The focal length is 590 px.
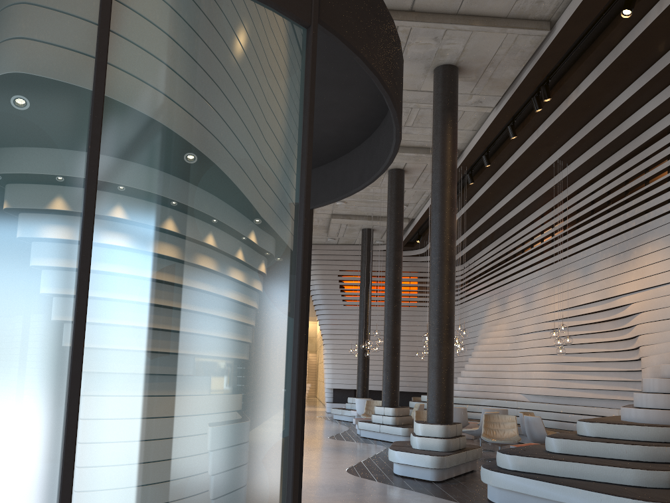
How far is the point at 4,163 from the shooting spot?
4.53ft

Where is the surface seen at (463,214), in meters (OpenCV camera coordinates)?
(3.44, -0.96, 15.96)

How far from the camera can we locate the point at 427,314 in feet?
68.2

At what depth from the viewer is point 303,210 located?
1793 mm

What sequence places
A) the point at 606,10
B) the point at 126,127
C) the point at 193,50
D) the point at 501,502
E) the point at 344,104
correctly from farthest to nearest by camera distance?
the point at 606,10 → the point at 501,502 → the point at 344,104 → the point at 193,50 → the point at 126,127

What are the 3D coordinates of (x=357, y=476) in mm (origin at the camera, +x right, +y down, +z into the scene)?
(305, 3006, 7593)

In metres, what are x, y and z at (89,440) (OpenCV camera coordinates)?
(-0.58, 0.44, 1.33)

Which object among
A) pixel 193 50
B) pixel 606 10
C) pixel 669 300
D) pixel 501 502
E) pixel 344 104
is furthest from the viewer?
pixel 669 300

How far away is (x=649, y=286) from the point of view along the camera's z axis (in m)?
9.21

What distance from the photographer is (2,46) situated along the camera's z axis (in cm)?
143

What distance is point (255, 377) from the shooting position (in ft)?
5.27

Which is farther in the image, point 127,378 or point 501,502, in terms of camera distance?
point 501,502

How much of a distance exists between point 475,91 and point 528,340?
6555 mm

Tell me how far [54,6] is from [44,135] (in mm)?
326

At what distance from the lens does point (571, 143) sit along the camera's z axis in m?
10.9

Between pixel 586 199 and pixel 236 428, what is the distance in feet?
37.7

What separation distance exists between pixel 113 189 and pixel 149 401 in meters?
0.53

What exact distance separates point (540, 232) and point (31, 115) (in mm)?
13731

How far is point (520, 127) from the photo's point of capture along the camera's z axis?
11.2 meters

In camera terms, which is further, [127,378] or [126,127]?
[126,127]

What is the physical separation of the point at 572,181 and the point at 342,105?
1011cm

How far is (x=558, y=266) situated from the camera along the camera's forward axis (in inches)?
492

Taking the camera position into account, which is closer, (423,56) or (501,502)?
(501,502)
